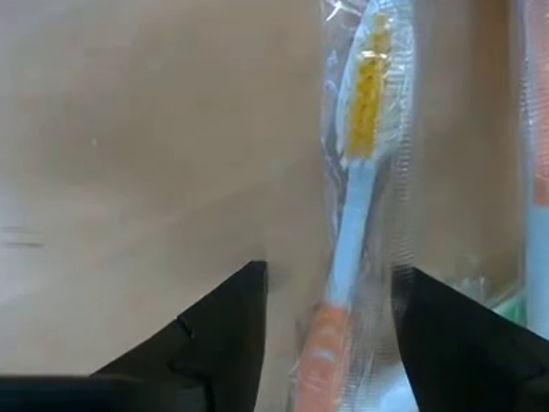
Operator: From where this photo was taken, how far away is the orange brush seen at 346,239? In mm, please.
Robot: 105 mm
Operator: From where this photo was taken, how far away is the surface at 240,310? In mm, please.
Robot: 79 mm
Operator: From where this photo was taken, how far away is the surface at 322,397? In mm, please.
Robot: 124 mm
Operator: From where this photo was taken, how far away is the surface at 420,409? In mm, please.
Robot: 87 mm
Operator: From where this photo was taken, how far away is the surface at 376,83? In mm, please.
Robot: 89 mm
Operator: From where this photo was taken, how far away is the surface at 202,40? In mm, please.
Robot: 84 mm
